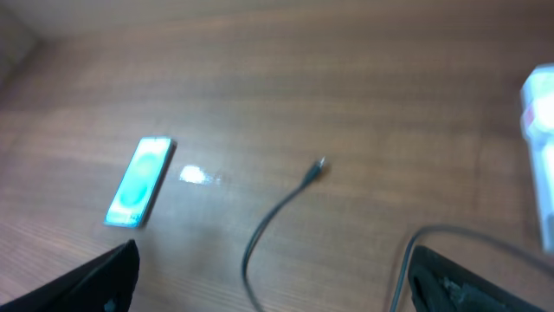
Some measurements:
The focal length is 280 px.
- I need to center on the phone near 133,200. Shift left or right?
- Confirmed: left.
- how far forward must the claw go to be level with the phone near 133,200
- Approx. 27.1 centimeters.
